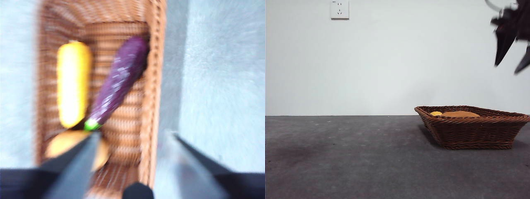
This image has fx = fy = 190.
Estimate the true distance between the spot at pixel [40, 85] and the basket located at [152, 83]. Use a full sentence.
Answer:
The segment joining the spot at pixel [40, 85] and the basket located at [152, 83] has a length of 6.9 inches.
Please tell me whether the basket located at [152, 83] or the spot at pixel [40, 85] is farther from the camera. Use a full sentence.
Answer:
Of the basket located at [152, 83] and the spot at pixel [40, 85], the one sitting further away is the spot at pixel [40, 85].
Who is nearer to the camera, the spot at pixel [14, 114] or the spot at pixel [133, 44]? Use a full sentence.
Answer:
For the spot at pixel [14, 114] versus the spot at pixel [133, 44], closer to the camera is the spot at pixel [133, 44].
